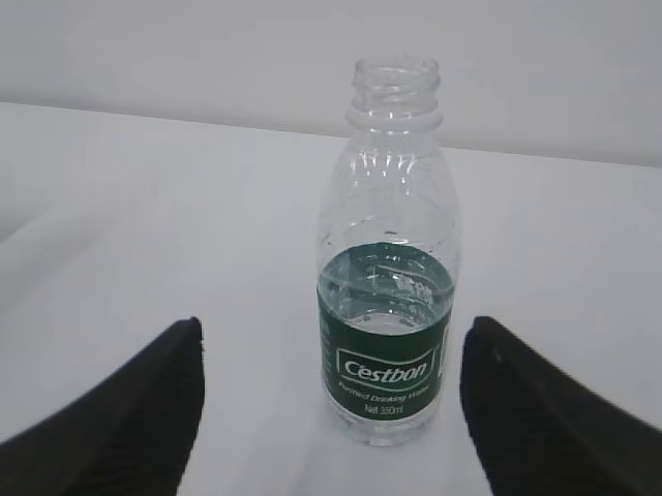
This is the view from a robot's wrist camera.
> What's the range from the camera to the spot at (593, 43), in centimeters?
Looks like 43.1 centimeters.
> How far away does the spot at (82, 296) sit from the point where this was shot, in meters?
Estimated at 0.342 meters.
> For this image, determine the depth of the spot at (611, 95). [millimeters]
That's 452 millimeters.
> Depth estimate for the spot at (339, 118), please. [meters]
0.534 meters or so.
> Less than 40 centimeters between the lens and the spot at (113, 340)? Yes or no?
yes
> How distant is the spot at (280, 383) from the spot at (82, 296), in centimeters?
Around 15.8 centimeters, point to point.
